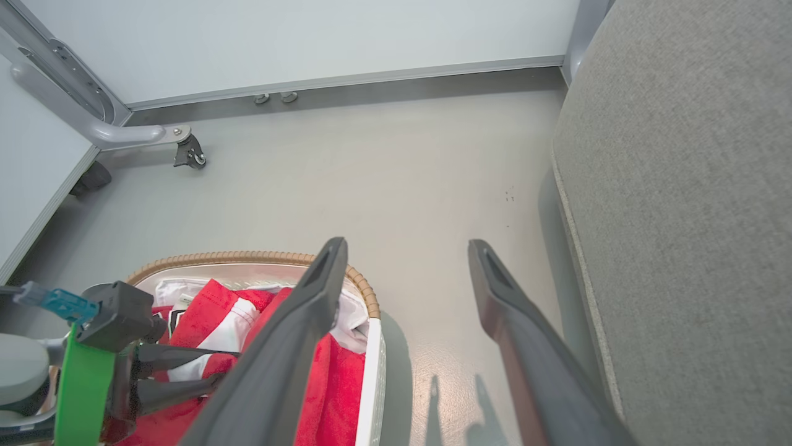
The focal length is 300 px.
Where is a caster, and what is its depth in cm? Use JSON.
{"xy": [190, 157], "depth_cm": 58.4}
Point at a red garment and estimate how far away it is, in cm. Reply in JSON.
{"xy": [331, 404], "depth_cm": 24.1}
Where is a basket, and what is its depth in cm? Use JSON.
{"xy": [240, 268], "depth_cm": 32.5}
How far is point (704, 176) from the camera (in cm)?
15.1
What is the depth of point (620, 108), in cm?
22.0
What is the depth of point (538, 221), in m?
0.443
